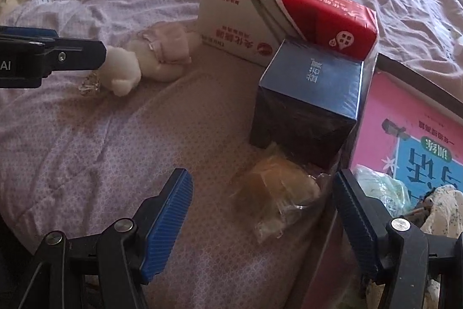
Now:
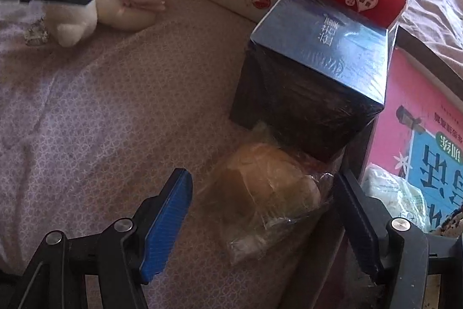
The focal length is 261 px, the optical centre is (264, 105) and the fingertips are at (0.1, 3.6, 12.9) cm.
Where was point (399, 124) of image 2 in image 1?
[385, 134]
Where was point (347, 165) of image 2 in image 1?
[342, 169]
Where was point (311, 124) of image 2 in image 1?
[308, 140]
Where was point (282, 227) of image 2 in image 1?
[294, 212]
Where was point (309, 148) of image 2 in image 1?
[310, 158]
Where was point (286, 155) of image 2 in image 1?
[292, 163]
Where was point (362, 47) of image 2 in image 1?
[342, 79]
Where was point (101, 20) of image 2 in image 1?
[143, 74]
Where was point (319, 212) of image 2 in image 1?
[320, 203]
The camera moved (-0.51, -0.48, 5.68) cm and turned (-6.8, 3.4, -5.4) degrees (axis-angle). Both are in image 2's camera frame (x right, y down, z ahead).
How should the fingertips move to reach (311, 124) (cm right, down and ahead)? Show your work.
Match in image 1: (308, 140)
Lens distortion: small
Corrected for the turn = (308, 140) rotated by (6.8, -3.4, 5.4) degrees = (290, 112)
Parallax in x = 290 - 311 = -21 px
Pixels from centre = 290 - 264 = 26 px
Depth = (focal length * move right - pixels from centre * move ahead) / parallax = (261 * (-0.51) - 26 * 5.68) / (-21) = (-133.11 - 147.68) / (-21) = -280.79 / (-21) = 13.4 cm
Right of the camera = (x - centre x) * depth / focal length = (311 - 264) * 13.4 / 261 = 2.4 cm
Down from the camera = (y - centre y) * depth / focal length = (124 - 105) * 13.4 / 261 = 1.0 cm
Offset = (right, down, depth) - fingertips = (2.4, 1.0, 13.4) - (0.1, 3.6, 12.9) = (2.3, -2.6, 0.5) cm
Between the fingers? no
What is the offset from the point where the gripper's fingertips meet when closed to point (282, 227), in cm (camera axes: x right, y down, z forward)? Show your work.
Match in image 1: (294, 212)
Lens distortion: large, but it has little effect on this depth
Corrected for the turn = (294, 212) rotated by (6.8, -3.4, 5.4) degrees = (269, 179)
Parallax in y = 179 - 227 = -48 px
Pixels from centre = 179 - 105 = 74 px
Depth = (focal length * move down - pixels from centre * move ahead) / parallax = (261 * (-0.48) - 74 * 5.68) / (-48) = (-125.28 - 420.32) / (-48) = -545.6 / (-48) = 11.4 cm
Right of the camera ≈ 0.8 cm
Down from the camera ≈ 5.8 cm
Offset = (right, down, depth) - fingertips = (0.8, 5.8, 11.4) - (0.1, 3.6, 12.9) = (0.7, 2.2, -1.5) cm
Between the fingers? maybe
